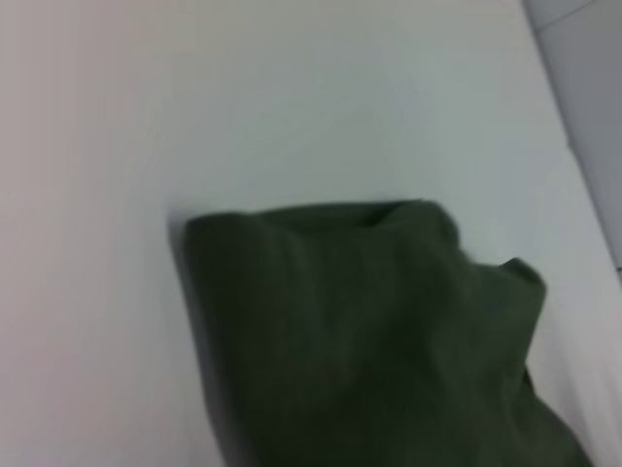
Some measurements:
Question: Is it the spot at (x=418, y=440) or the spot at (x=596, y=166) that's farther from the camera? Answer in a sentence.
Answer: Of the spot at (x=418, y=440) and the spot at (x=596, y=166), the camera is farther from the spot at (x=596, y=166).

Question: Is it the spot at (x=173, y=149) or the spot at (x=375, y=160) that's farther from the camera? Answer in a sentence.
Answer: Of the spot at (x=173, y=149) and the spot at (x=375, y=160), the camera is farther from the spot at (x=375, y=160).

Question: Is it the spot at (x=409, y=448) or the spot at (x=60, y=419) that's farther from the camera? Answer in a sentence.
Answer: Of the spot at (x=409, y=448) and the spot at (x=60, y=419), the camera is farther from the spot at (x=409, y=448).

